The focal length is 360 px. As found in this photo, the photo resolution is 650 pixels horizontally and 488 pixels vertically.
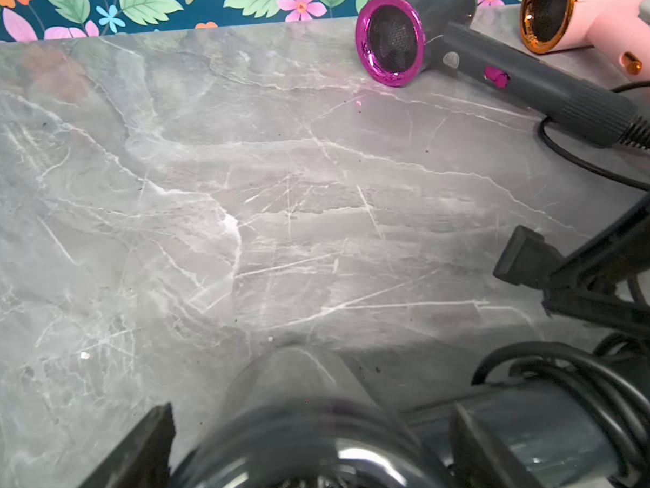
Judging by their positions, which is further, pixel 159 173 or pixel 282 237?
pixel 159 173

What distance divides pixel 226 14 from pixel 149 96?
0.601ft

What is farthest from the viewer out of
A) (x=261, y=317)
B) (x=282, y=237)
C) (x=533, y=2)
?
(x=533, y=2)

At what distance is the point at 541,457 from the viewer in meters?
0.123

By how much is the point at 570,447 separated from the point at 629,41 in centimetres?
33.5

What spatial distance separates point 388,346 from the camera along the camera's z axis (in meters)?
0.200

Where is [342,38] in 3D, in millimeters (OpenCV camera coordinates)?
(19, -215, 393)

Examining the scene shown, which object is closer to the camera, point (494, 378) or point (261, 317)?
point (494, 378)

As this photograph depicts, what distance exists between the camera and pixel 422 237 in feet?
0.779

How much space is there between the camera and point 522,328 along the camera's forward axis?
20.2 cm

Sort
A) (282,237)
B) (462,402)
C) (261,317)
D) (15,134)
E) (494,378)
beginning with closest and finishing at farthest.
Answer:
(462,402) → (494,378) → (261,317) → (282,237) → (15,134)

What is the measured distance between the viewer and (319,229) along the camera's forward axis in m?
0.245

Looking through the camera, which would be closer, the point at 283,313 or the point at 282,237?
the point at 283,313

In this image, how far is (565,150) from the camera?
27.3cm

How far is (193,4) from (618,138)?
0.475 metres

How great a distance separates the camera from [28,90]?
36.7 centimetres

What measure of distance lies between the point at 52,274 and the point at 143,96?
19.0cm

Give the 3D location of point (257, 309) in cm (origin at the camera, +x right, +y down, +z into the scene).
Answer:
(-4.0, 3.5, 21.6)

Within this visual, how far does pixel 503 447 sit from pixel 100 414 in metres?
0.191

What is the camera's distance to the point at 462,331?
20.3 cm

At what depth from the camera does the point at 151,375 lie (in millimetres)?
197

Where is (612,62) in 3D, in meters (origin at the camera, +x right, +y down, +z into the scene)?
(0.264, -0.157, 0.329)

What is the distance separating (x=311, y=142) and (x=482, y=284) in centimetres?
16.5
